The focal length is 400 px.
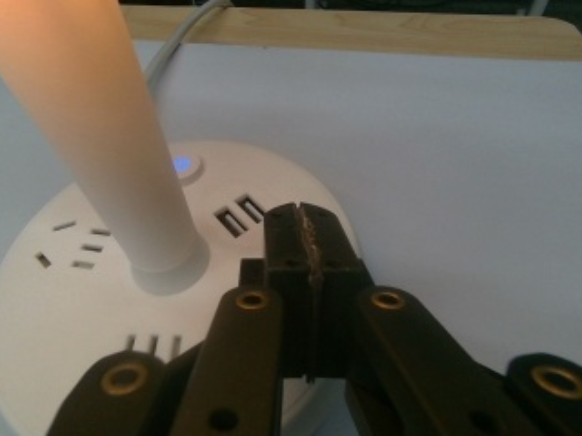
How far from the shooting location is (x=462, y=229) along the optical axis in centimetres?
16.3

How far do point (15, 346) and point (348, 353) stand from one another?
92mm

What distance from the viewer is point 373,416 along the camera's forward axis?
0.070m

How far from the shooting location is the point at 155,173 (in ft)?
0.274

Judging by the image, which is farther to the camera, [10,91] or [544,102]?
[10,91]

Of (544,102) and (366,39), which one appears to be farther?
(366,39)

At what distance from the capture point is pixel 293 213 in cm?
10.6

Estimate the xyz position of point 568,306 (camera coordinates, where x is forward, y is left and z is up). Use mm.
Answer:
(143, -94, -30)

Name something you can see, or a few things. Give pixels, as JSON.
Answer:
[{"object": "blue light", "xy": [182, 164]}]

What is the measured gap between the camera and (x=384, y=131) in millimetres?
201

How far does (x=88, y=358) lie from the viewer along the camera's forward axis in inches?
3.96

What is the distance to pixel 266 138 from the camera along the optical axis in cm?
19.9

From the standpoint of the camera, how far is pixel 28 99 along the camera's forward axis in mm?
60

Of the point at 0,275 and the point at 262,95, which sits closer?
the point at 0,275

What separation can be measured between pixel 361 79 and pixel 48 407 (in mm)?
212

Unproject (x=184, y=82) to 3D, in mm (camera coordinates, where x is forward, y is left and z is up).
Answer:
(233, 64, 82)

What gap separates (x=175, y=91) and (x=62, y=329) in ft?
0.533

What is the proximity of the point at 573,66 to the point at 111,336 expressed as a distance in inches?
10.43
